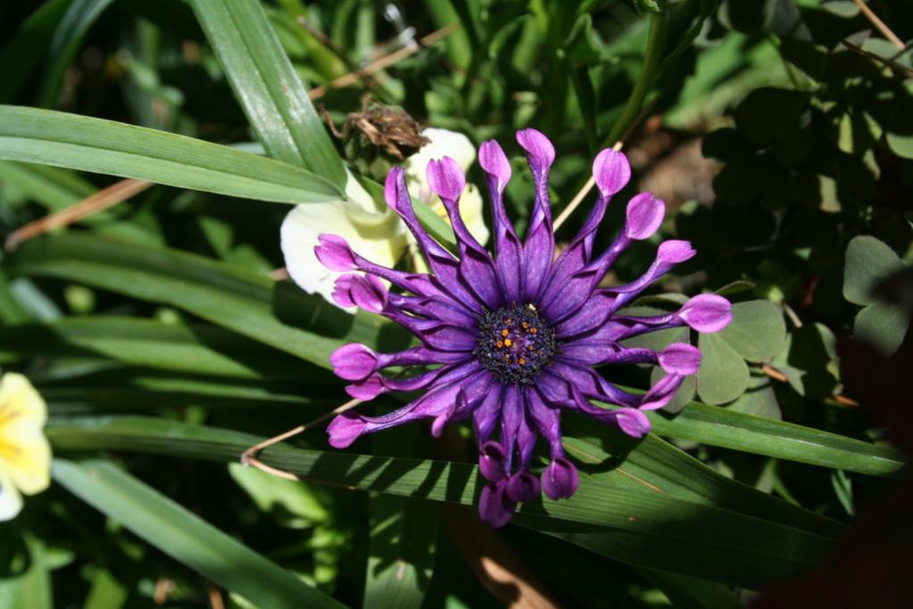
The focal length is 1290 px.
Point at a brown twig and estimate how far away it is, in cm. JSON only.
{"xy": [383, 62], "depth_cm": 26.3}
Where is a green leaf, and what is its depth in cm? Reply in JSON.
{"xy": [459, 483], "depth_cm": 20.0}
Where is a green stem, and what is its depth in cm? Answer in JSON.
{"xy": [644, 76], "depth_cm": 20.6}
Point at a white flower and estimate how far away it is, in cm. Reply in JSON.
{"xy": [376, 217], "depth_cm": 20.8}
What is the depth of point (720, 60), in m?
0.266
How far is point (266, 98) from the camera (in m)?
0.213
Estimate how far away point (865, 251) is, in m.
0.197
